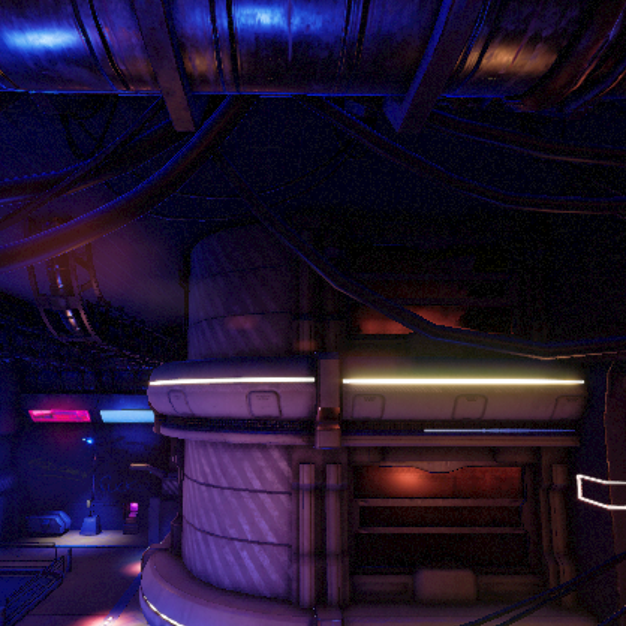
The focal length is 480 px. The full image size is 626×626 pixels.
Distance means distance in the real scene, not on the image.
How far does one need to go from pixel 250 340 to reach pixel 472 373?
4.46 metres

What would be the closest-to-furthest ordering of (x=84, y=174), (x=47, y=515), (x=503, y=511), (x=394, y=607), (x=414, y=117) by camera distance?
(x=414, y=117)
(x=84, y=174)
(x=394, y=607)
(x=503, y=511)
(x=47, y=515)

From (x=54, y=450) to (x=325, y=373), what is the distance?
29.0m

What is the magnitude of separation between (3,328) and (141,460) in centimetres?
1749

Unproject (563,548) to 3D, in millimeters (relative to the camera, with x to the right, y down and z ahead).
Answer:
(4825, 4606, 9471)

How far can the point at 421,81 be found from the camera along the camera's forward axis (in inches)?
113

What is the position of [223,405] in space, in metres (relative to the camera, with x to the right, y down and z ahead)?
(-1.76, 1.81, 9.13)

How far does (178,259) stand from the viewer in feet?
46.5

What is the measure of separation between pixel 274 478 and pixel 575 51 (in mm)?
8515

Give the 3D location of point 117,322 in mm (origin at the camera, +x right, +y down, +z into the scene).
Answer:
(-6465, 353, 15307)

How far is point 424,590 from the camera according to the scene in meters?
9.16

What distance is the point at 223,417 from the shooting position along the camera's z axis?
30.8 ft

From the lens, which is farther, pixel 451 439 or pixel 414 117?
pixel 451 439

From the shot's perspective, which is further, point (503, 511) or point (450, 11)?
point (503, 511)

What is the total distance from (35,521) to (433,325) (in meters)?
32.9

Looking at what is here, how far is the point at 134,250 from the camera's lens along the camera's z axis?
43.4ft

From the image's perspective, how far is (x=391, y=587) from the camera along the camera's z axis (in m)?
9.27

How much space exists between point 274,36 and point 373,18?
1.76 ft

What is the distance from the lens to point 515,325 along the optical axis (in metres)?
10.6

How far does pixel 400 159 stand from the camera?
3.67 metres

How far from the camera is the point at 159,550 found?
11706 mm

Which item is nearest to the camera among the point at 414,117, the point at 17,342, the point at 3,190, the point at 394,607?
the point at 414,117

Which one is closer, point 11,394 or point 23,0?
point 23,0
